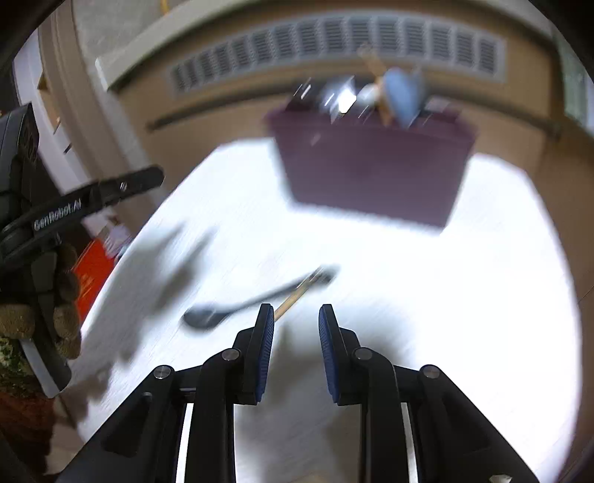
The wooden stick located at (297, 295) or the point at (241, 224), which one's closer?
the wooden stick located at (297, 295)
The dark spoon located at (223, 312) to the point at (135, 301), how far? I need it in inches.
4.8 inches
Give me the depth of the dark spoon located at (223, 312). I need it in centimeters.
18.1 centimeters
